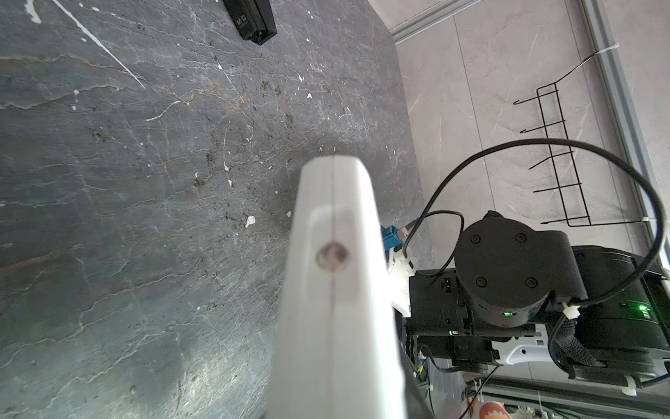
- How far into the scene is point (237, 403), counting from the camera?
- around 8.9 inches
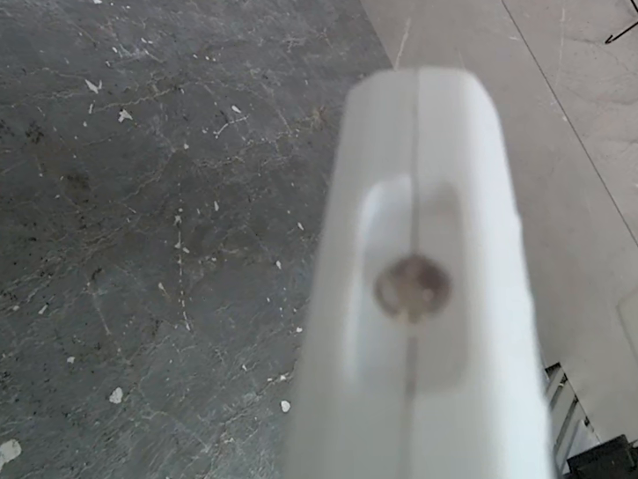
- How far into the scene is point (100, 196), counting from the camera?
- around 14.9 inches
